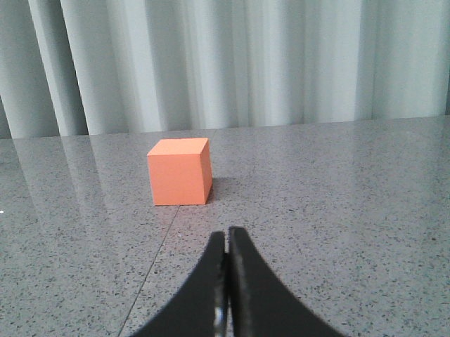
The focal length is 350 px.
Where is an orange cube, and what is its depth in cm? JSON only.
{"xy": [178, 161], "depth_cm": 37.9}
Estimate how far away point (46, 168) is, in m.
0.564
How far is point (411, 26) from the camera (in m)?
0.626
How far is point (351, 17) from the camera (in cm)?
61.4
